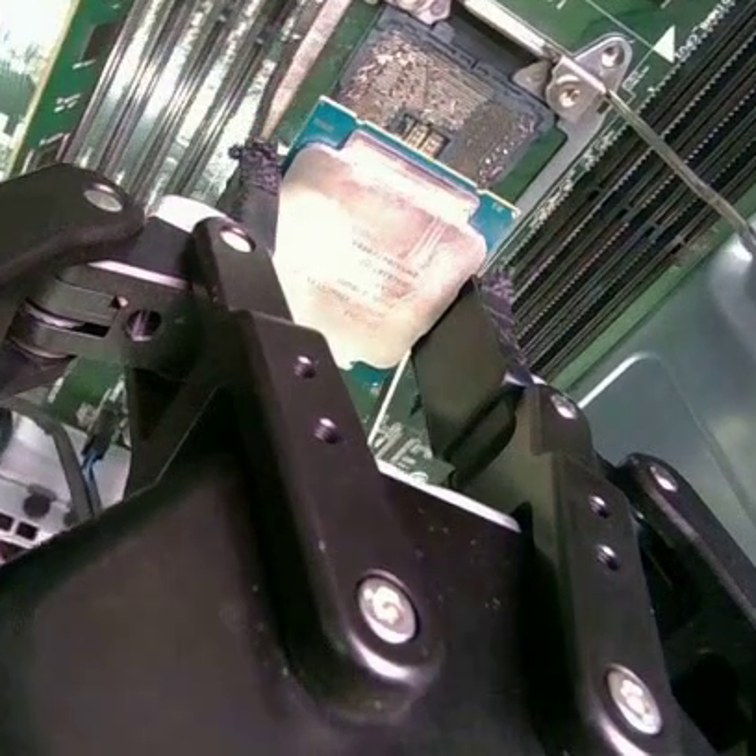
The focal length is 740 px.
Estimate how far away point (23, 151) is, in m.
0.165
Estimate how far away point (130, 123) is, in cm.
18.8
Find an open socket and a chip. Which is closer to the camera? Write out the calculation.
Open socket: pixel (441, 82), depth ≈ 17.9 cm
Chip: pixel (391, 219), depth ≈ 14.0 cm
Comparison: 14.0 < 17.9
Closer to the camera: chip
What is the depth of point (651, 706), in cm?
6.7
